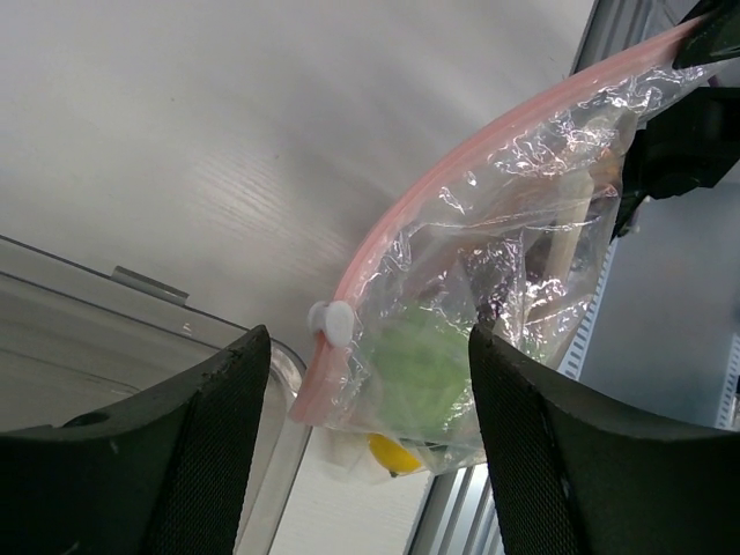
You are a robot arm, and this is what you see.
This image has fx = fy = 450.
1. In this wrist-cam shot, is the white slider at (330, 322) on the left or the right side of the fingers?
Left.
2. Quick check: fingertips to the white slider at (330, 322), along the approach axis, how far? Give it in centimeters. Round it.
1cm.
